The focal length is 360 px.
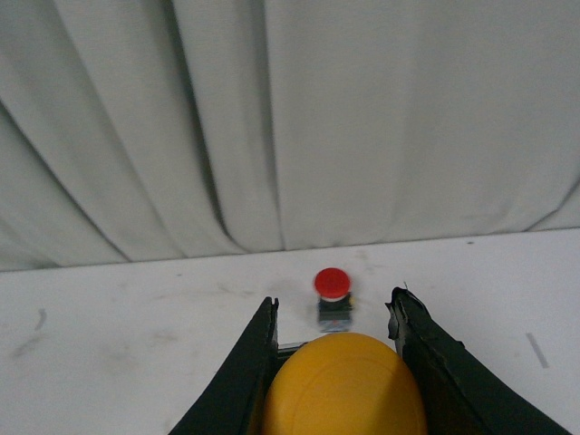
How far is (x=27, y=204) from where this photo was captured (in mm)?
422

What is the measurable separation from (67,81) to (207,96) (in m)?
0.128

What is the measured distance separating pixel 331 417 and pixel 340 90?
291mm

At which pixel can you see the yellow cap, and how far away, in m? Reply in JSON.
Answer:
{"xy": [344, 388], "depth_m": 0.073}

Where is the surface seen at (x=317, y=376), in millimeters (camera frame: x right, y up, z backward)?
(6, -32, -75)

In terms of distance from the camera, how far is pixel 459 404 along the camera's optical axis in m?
0.065

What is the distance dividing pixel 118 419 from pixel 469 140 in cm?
45.6

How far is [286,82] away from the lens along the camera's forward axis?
30.4cm

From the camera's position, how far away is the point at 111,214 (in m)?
0.433

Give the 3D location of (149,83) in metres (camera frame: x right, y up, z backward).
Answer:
(-0.120, 0.117, -0.304)

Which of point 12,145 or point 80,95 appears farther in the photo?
point 12,145

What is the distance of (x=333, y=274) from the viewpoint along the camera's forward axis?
375mm

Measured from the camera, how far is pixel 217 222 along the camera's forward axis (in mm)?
444

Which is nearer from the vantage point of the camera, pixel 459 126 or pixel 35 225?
pixel 459 126

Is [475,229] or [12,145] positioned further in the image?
[475,229]

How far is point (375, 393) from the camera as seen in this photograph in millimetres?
74

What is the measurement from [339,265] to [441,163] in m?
0.183

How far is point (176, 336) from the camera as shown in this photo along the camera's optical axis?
0.431 m
